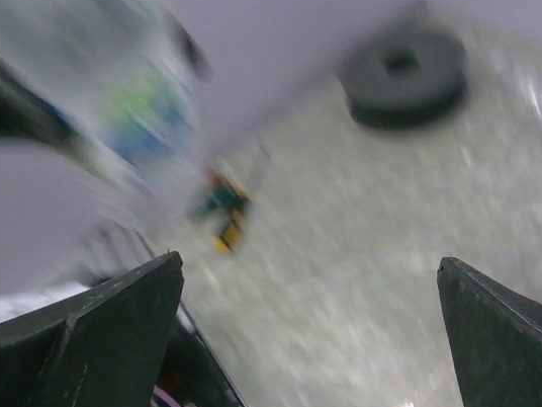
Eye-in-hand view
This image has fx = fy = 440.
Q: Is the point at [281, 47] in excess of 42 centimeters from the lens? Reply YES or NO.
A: YES.
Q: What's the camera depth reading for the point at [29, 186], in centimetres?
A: 67.2 centimeters.
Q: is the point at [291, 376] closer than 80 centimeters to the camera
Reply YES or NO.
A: YES.
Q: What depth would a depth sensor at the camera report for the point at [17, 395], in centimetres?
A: 7.7 centimeters.
